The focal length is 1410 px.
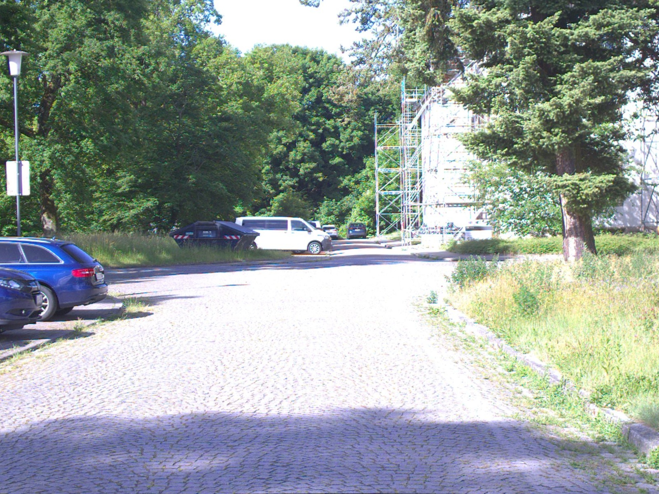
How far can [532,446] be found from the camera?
9778 millimetres

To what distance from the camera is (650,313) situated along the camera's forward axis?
694 inches

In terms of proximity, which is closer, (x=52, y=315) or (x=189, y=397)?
(x=189, y=397)

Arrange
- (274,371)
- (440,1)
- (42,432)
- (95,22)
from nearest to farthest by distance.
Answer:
(42,432)
(274,371)
(440,1)
(95,22)

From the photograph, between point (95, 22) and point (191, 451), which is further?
point (95, 22)

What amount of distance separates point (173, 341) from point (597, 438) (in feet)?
30.1

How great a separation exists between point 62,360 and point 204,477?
8.57m

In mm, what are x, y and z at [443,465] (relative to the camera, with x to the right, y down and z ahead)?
(717, 1361, 8855)

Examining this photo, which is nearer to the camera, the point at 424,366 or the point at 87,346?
the point at 424,366

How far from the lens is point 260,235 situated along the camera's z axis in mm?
60587

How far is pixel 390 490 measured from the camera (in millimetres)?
8118

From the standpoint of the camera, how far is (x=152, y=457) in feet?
29.9

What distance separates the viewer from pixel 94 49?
239ft

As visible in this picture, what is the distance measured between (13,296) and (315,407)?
30.6 ft

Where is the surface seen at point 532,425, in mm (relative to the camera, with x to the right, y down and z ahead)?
(1573, 1368, 10905)

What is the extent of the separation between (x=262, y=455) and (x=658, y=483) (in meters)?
2.54

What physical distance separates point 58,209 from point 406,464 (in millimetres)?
68656

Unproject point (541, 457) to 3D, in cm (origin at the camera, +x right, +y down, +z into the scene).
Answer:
(140, 138, 932)

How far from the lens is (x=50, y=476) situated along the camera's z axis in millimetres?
8506

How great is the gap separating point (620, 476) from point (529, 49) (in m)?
22.7

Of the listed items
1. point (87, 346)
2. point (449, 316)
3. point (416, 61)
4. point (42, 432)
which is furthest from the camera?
point (416, 61)

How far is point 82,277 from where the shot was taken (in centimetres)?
2450

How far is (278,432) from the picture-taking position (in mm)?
10223
